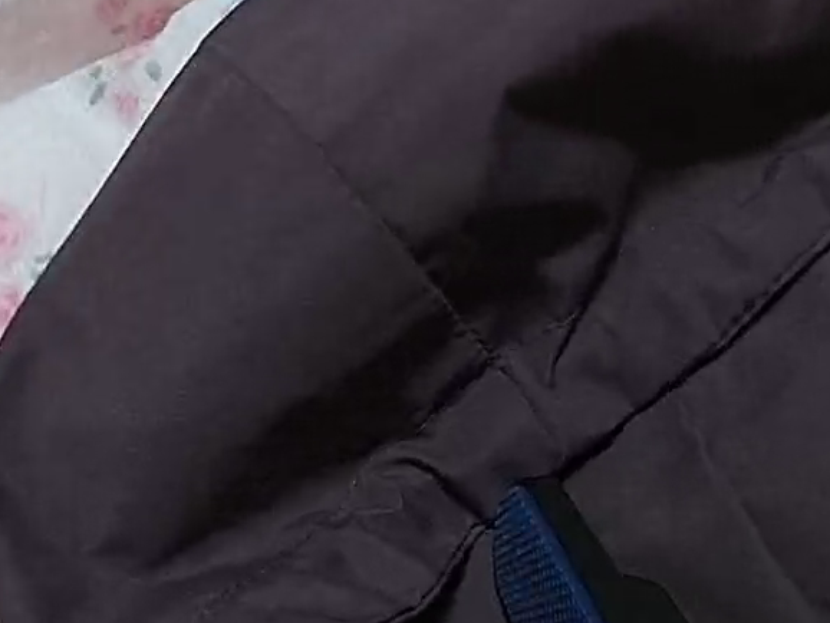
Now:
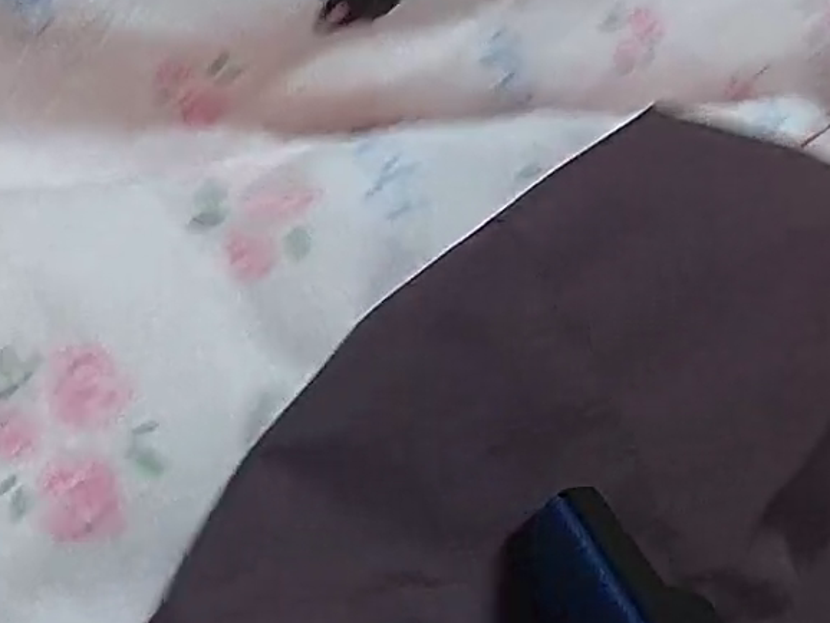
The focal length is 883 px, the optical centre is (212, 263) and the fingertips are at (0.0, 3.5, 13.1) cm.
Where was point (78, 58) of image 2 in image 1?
[30, 22]
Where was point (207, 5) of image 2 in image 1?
out of view
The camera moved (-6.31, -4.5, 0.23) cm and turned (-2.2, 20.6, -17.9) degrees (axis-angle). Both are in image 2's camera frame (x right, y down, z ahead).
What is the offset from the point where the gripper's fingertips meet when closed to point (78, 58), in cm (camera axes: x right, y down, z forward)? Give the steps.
Same point in image 1: (30, 22)
Lens distortion: small
With the camera's turn undone = (30, 22) rotated by (2.2, -20.6, 17.9) degrees = (-235, -156)
Shift in x = -235 - 78 = -313 px
Pixels from centre = -235 - 212 = -447 px
Depth = (focal length * move right - pixels from centre * move ahead) / shift = (883 * (-6.31) - (-447) * 0.23) / (-313) = (-5571.73 - (-102.81)) / (-313) = -5468.92 / (-313) = 17.5 cm
Right of the camera = (x - centre x) * depth / focal length = (78 - 212) * 17.5 / 883 = -2.7 cm
Down from the camera = (y - centre y) * depth / focal length = (58 - 263) * 17.5 / 883 = -4.1 cm
Offset = (right, down, depth) - fingertips = (-2.7, -4.1, 17.5) - (0.0, 3.5, 13.1) = (-2.7, -7.6, 4.4) cm
Between the fingers? no
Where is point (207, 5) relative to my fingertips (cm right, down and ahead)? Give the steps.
Same point in image 1: out of view, so can't triangulate
Depth by eye ≈ 17.3 cm
Right of the camera = (x - centre x) * depth / focal length = (207 - 212) * 17.3 / 883 = -0.1 cm
Down from the camera = (y - centre y) * depth / focal length = (5 - 263) * 17.3 / 883 = -5.1 cm
Offset = (right, down, depth) - fingertips = (-0.1, -5.1, 17.3) - (0.0, 3.5, 13.1) = (-0.1, -8.6, 4.2) cm
Between the fingers? no
